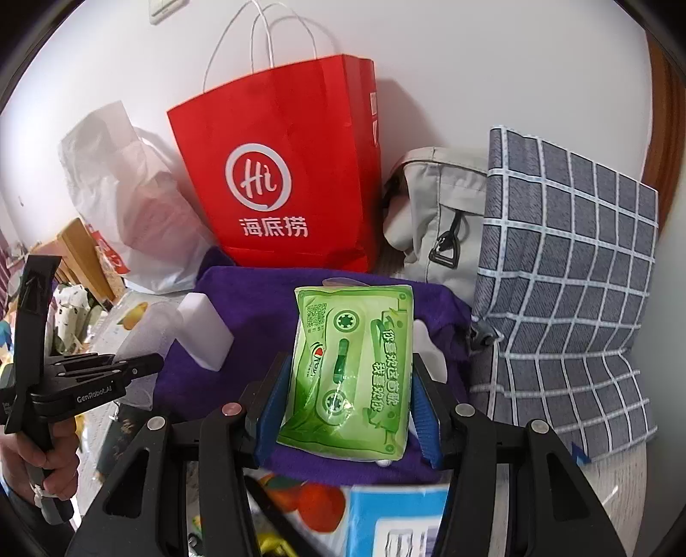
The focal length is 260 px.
Looking at this photo, is the white block at (x=206, y=334) or point (x=311, y=256) farther from where the picture was taken? Answer: Point (x=311, y=256)
Please determine how far apart the green tissue pack at (x=352, y=368) and the grey checked cushion at (x=565, y=291) are. A rough figure will do. Answer: Around 9 inches
I'm trying to figure out if the green tissue pack at (x=352, y=368) or the grey checked cushion at (x=565, y=291) is closer to the camera. Which? Answer: The green tissue pack
Could you work out the distance between the white block at (x=206, y=334) and the grey fabric bag at (x=437, y=214)? A rough figure will do. Answer: Around 11 inches
What depth does the camera see point (x=267, y=107) at? A rough figure will do. Answer: Around 8 inches
Quick one: depth of point (x=330, y=320)? A rough figure will do. Answer: Around 4 inches
